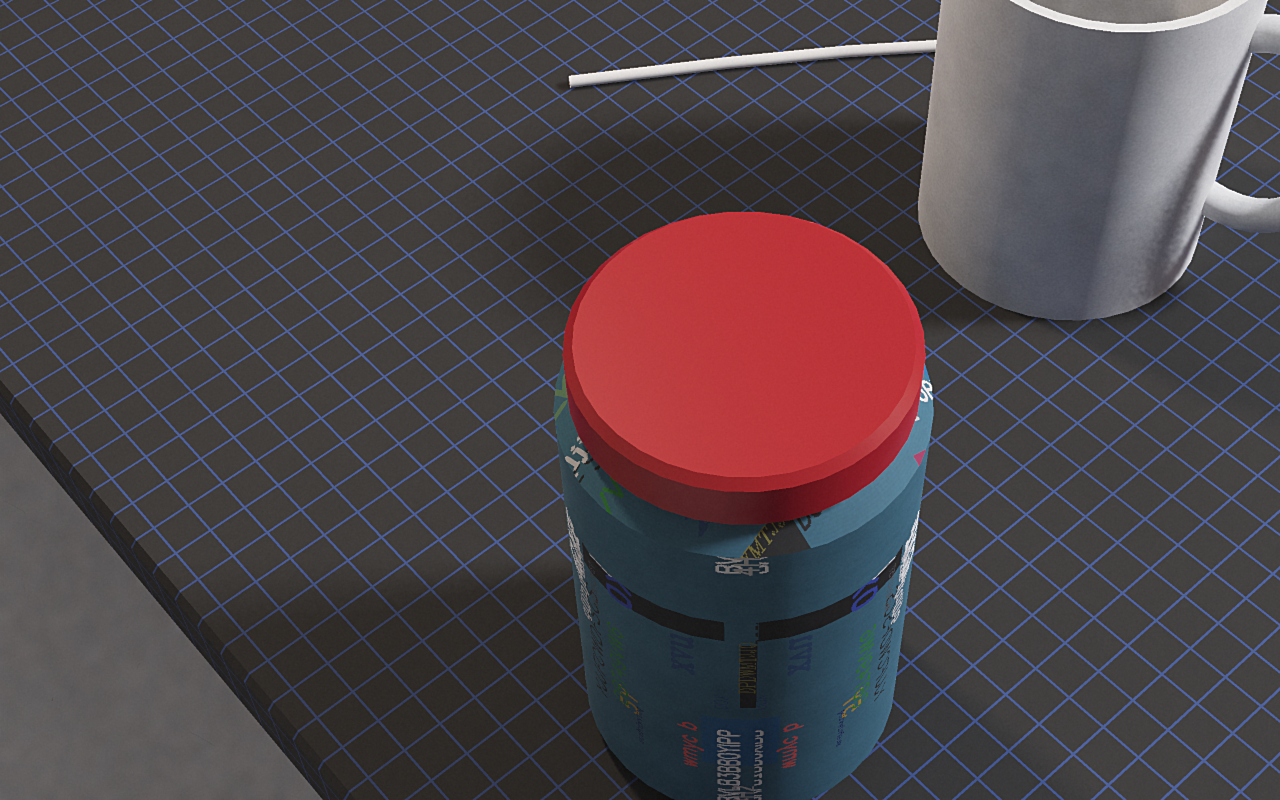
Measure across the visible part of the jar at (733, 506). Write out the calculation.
Actual span ≈ 7.3 cm
Edges: (565, 506), (919, 506)
Apparent span = 919 − 565 = 354 px
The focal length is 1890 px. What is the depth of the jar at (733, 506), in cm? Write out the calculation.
Depth = focal length × actual span / apparent span = 1890 × 7.3 / 354 = 39.0 cm
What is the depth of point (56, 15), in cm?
65.7
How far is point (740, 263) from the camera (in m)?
0.389
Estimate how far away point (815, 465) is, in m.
0.357
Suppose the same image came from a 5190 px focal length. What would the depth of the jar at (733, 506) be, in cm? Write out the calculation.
Depth = focal length × actual span / apparent span = 5190 × 7.3 / 354 = 107.0 cm
